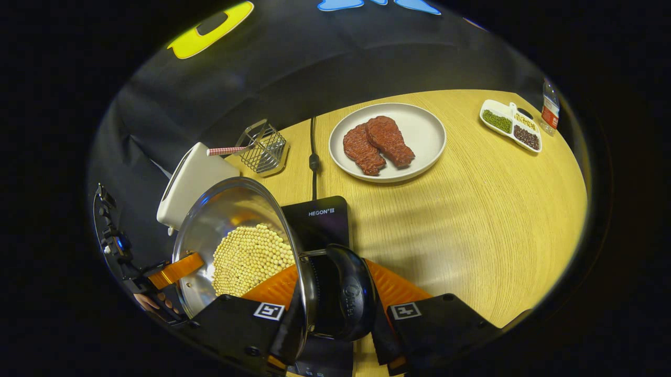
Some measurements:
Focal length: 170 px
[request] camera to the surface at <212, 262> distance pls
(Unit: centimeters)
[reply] Around 20.5 centimeters.
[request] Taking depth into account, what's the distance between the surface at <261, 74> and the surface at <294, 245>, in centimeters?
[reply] Around 46.7 centimeters.
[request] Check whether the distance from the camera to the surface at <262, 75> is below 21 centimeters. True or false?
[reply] False.
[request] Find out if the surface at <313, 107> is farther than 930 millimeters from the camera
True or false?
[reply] False.
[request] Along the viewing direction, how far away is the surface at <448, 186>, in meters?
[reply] Around 0.202 meters.
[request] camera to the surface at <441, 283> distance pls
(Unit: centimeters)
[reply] Around 14.2 centimeters.
